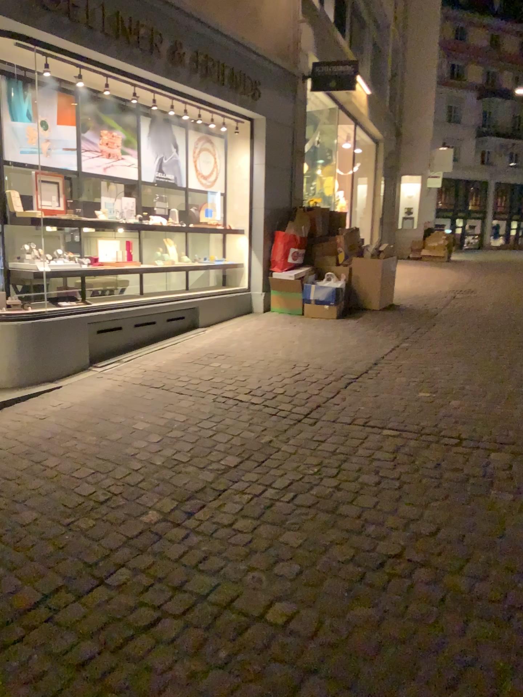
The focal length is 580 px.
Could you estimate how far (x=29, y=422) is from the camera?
3.63 meters

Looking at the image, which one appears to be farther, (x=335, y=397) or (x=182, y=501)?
(x=335, y=397)

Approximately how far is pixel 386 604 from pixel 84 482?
1.65 metres

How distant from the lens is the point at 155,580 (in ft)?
7.09

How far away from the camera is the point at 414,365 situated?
4605 mm

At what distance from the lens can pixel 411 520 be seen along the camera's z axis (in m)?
2.40

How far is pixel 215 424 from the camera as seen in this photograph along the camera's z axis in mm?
3594

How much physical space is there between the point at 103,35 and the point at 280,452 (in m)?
3.39

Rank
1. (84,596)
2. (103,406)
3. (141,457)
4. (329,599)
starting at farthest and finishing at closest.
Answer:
(103,406) → (141,457) → (84,596) → (329,599)

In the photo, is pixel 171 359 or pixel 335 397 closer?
pixel 335 397

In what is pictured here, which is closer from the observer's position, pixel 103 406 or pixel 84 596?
pixel 84 596

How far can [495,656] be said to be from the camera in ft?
5.42

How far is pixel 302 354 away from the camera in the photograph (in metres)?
4.99

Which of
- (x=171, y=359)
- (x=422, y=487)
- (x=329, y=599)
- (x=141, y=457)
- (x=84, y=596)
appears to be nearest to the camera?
(x=329, y=599)

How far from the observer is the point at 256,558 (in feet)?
7.33

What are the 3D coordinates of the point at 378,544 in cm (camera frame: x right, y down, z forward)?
(46, 80, 225)

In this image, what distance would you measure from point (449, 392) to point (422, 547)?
1911 millimetres

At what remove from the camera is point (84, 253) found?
4922 mm

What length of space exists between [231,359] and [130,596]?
2895 mm

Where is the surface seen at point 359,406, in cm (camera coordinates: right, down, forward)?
(66, 43, 381)

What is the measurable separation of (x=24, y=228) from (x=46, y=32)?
142 centimetres

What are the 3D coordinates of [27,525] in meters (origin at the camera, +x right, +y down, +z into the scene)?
(-1.03, 0.81, 2.54)

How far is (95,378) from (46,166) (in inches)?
69.1
